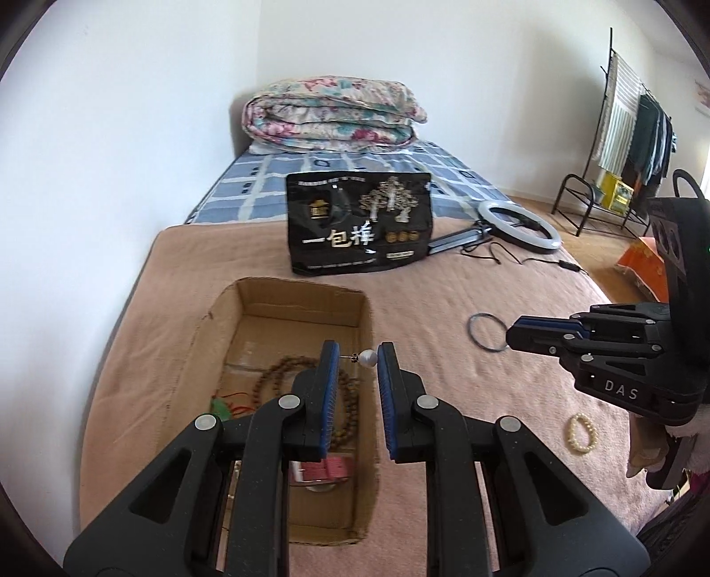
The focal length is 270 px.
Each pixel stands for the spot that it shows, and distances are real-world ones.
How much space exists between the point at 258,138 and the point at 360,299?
0.914 meters

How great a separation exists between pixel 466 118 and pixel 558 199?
36.99 inches

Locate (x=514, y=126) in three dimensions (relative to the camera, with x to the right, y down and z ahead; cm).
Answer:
(110.1, -106.4, 144.9)

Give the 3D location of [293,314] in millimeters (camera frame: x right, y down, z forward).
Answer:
(-78, 43, 337)

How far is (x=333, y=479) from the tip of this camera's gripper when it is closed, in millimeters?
113

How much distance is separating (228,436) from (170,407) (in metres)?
0.178

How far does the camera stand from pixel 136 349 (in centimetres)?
27.0

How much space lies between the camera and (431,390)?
285 mm

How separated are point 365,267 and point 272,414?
0.377 meters

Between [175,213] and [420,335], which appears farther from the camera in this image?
[175,213]

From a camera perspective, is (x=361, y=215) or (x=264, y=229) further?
(x=264, y=229)

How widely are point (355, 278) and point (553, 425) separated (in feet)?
1.181

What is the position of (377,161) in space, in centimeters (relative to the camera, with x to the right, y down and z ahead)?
(8.2, -44.7, 97.0)

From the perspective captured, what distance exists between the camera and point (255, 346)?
0.302 metres

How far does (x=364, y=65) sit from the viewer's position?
1.157 metres

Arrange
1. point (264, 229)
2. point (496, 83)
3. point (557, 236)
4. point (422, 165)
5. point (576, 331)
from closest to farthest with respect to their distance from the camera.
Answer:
1. point (576, 331)
2. point (264, 229)
3. point (557, 236)
4. point (422, 165)
5. point (496, 83)

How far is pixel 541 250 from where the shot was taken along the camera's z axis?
537mm

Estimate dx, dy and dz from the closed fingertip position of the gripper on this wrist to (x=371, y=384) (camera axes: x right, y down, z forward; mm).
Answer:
(14, 59, 103)

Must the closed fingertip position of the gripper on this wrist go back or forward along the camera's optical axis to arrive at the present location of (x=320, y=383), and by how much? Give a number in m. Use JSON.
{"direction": "back", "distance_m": 0.040}

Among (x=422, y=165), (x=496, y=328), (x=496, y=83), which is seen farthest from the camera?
(x=496, y=83)

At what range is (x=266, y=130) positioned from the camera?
2.922 feet

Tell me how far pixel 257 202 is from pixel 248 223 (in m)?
0.150

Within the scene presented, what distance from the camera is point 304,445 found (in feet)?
0.216

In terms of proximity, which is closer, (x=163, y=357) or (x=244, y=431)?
(x=244, y=431)

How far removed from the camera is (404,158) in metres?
1.042

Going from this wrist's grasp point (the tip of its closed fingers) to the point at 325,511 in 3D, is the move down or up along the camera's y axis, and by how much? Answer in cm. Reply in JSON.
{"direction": "down", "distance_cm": 16.8}

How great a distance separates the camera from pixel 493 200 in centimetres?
71.8
